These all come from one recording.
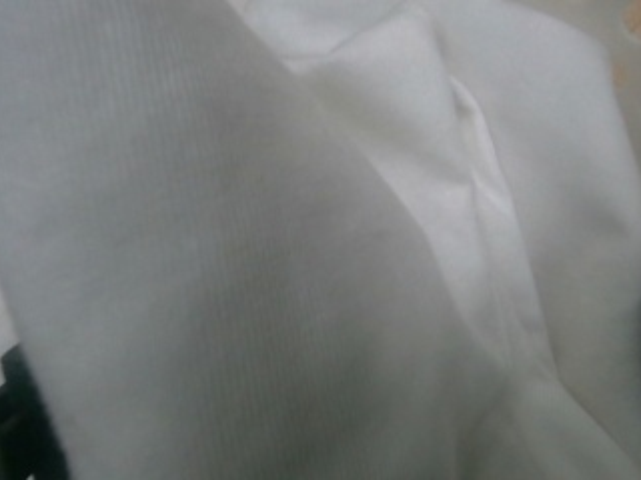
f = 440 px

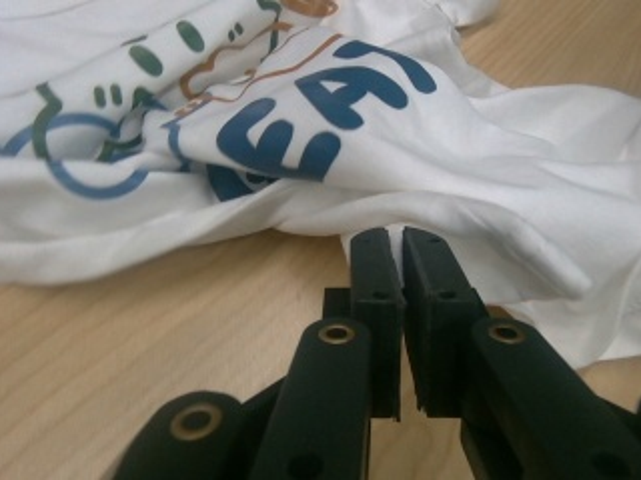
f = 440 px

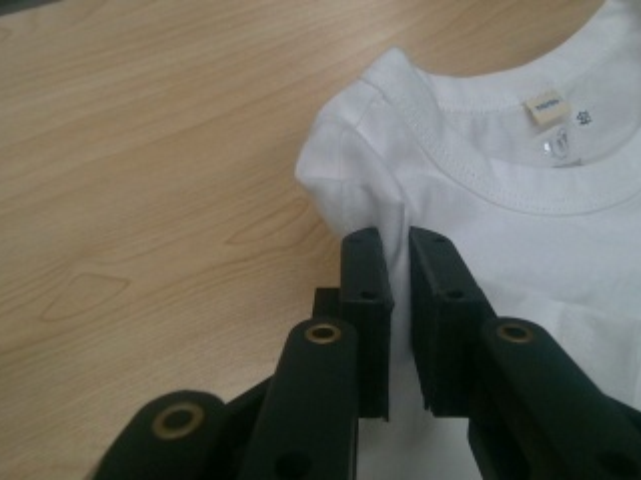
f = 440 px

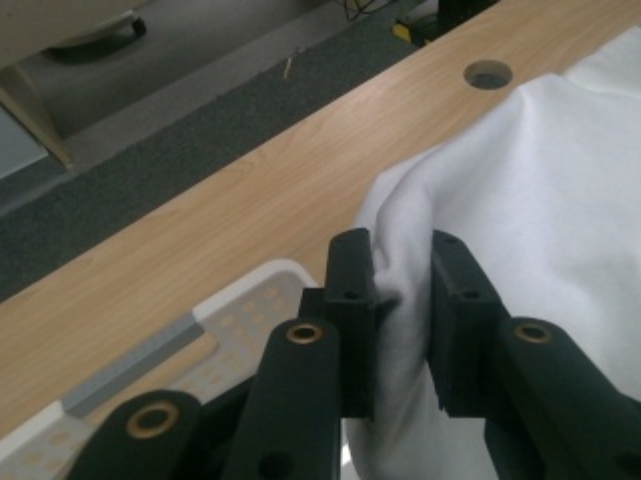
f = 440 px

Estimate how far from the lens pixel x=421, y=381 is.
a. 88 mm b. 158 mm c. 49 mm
a
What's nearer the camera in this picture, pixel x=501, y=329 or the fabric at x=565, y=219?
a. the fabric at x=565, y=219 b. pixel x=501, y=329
b
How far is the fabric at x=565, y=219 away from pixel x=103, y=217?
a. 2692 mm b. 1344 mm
b
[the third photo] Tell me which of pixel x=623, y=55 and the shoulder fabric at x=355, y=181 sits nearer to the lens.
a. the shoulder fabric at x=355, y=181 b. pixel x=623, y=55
a
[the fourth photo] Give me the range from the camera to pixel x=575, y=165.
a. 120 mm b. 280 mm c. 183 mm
a
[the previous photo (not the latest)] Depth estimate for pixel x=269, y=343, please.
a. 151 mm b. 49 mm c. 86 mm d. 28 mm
a
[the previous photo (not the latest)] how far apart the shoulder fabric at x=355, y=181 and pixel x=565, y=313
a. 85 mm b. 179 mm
a
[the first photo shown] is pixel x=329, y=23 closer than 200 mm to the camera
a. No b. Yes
b
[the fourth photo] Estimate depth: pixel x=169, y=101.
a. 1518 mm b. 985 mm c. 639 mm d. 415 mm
a
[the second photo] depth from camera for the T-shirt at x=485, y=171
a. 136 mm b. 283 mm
a
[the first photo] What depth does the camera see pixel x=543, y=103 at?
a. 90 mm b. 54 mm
a
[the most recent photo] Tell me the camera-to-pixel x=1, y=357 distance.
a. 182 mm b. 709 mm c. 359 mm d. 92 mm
c
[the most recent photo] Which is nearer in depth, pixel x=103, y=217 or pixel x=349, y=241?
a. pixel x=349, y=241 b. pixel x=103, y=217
a
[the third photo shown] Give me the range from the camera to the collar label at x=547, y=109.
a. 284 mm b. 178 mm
b
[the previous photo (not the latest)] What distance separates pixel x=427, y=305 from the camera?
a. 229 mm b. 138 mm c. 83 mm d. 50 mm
c
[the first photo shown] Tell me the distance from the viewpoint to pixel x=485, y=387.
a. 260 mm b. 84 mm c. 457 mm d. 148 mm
b
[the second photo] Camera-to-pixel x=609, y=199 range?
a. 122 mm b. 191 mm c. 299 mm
a
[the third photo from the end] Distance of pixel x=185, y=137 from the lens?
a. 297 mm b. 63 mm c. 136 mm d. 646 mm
c
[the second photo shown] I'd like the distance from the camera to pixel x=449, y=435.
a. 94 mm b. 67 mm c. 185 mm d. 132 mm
d
